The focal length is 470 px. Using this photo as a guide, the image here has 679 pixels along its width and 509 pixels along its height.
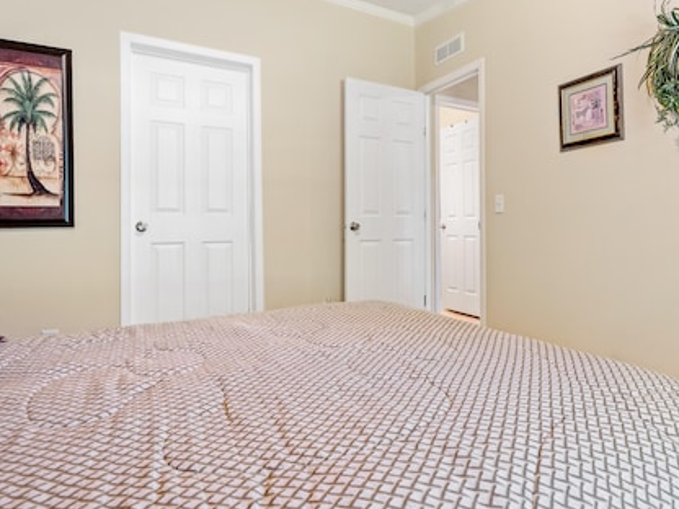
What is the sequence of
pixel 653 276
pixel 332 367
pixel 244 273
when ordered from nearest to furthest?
pixel 332 367 → pixel 653 276 → pixel 244 273

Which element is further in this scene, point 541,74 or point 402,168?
point 402,168

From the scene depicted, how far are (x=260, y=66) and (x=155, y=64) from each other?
25.2 inches

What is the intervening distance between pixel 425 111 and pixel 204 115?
1.69m

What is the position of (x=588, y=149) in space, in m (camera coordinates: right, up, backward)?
(1.39, 0.59, -2.43)

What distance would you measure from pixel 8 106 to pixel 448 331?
2.59m

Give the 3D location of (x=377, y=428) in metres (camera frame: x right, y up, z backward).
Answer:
(0.07, -0.28, -0.77)

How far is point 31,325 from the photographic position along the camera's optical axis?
278 cm

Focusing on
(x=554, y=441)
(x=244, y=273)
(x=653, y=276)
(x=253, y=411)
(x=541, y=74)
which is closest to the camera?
(x=554, y=441)

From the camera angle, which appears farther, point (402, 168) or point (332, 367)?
point (402, 168)

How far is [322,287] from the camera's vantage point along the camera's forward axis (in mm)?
3526

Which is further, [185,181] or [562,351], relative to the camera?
[185,181]

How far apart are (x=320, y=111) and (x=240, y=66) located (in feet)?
2.02

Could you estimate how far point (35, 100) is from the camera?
274 centimetres

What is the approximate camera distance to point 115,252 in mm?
2949

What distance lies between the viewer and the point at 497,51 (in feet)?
9.83

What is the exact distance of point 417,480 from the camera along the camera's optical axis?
60 cm

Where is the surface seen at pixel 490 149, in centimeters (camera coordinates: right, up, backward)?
(104, 72, -309)

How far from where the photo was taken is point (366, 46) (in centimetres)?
364

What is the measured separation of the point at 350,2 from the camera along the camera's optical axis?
11.5 feet

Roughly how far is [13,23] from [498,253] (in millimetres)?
3039

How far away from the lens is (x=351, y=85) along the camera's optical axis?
11.4 ft

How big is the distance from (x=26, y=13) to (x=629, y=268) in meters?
3.44
